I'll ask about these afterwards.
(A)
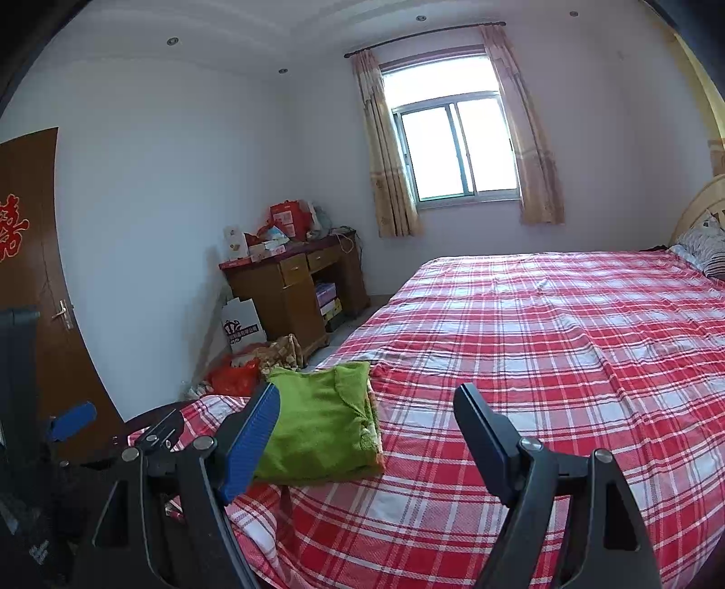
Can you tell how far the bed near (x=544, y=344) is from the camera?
51.7 centimetres
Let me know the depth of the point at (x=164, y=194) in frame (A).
136.3 centimetres
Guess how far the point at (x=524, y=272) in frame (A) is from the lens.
100.0 centimetres
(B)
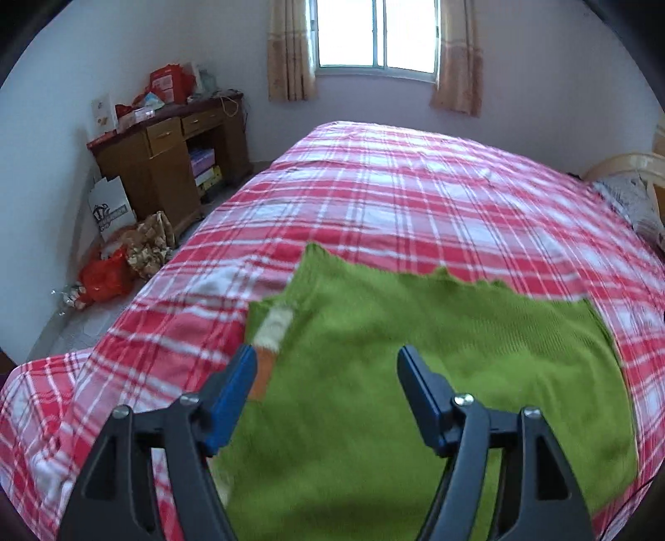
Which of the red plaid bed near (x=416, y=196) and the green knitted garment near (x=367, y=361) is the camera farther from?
the red plaid bed
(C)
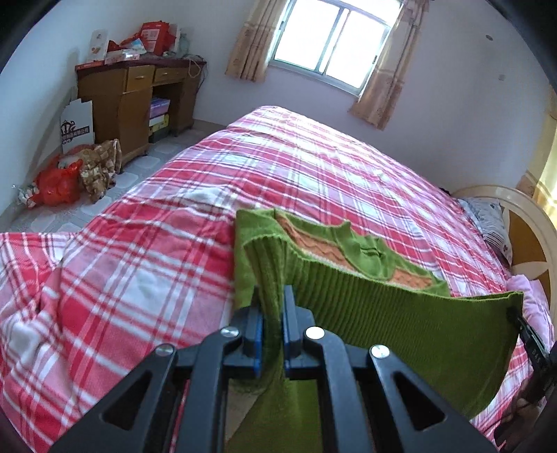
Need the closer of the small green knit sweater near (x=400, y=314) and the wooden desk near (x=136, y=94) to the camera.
the small green knit sweater
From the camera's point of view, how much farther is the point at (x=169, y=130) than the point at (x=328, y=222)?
127.0 centimetres
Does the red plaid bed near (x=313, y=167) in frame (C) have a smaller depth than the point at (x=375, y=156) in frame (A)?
yes
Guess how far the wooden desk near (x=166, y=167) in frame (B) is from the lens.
107.7 centimetres
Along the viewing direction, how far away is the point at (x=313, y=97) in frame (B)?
150.4 centimetres
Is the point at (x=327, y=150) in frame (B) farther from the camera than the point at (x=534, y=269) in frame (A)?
no
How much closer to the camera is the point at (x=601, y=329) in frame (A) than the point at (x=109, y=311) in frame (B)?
45.3 centimetres
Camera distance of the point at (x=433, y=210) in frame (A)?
218.7 centimetres
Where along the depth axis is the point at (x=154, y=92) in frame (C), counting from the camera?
130.2 centimetres
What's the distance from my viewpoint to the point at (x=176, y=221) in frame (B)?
127.0 centimetres
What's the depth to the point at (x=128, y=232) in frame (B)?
108.7 centimetres
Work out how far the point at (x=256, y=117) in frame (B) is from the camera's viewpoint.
170.2 centimetres
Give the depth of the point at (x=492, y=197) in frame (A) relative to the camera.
198.5 centimetres
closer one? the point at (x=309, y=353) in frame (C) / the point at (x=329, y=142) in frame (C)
the point at (x=309, y=353) in frame (C)
